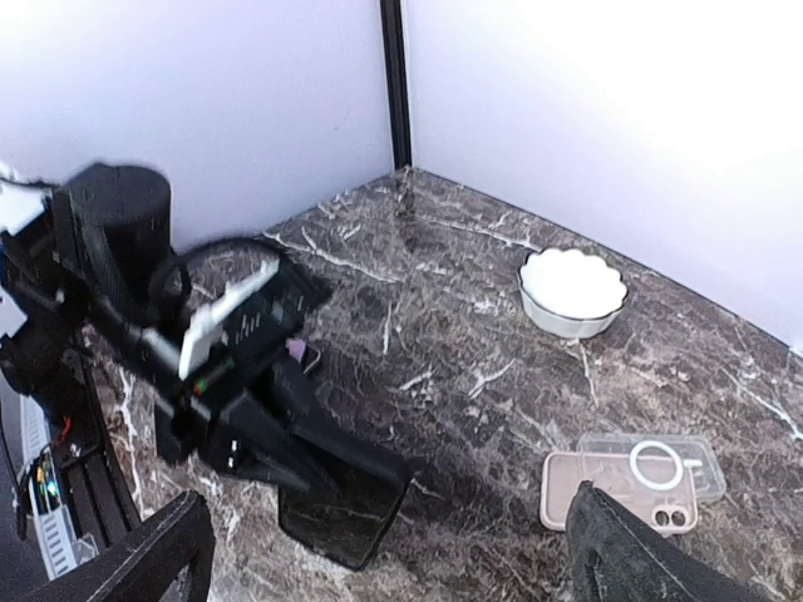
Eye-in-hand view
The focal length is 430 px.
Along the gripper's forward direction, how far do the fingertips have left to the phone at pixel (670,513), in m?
0.12 metres

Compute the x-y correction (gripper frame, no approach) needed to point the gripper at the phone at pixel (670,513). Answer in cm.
Right 25 centimetres, down 21 centimetres

